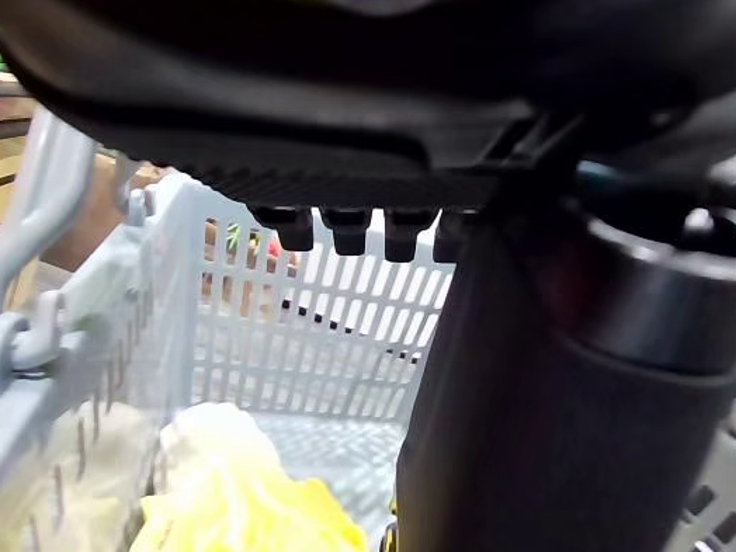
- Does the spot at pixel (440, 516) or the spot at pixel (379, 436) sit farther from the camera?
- The spot at pixel (379, 436)
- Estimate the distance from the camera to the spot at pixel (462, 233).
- 107 millimetres
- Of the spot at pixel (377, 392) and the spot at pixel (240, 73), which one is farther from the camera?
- The spot at pixel (377, 392)
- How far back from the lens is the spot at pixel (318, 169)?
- 59 millimetres
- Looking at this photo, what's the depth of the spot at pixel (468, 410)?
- 59 millimetres
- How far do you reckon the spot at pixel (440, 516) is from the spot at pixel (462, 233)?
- 66 millimetres
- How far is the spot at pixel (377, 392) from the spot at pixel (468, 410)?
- 291 millimetres
